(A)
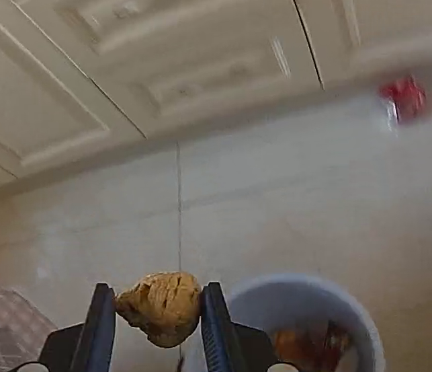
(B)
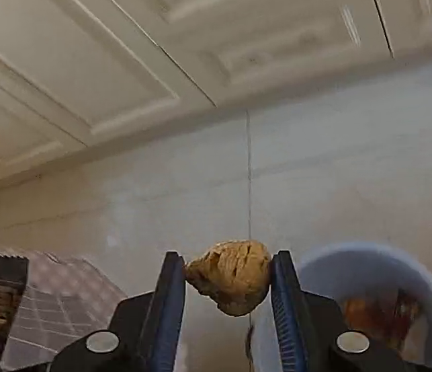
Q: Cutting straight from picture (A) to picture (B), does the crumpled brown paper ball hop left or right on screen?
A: Right.
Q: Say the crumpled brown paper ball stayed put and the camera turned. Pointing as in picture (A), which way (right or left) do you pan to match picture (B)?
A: Left.
